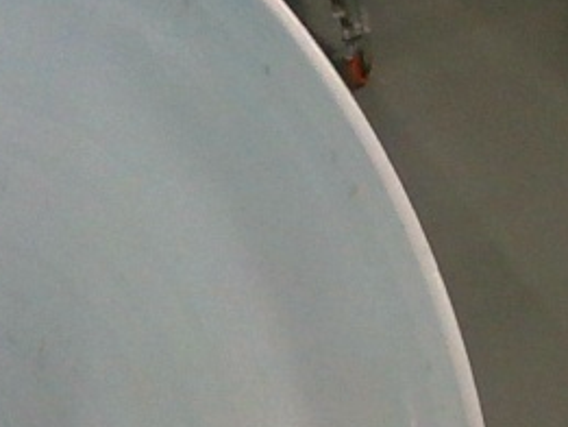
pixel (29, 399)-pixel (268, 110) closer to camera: pixel (268, 110)
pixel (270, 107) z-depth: 102 millimeters
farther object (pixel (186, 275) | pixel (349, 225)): pixel (186, 275)
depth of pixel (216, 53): 106 millimeters
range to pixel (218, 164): 111 millimeters
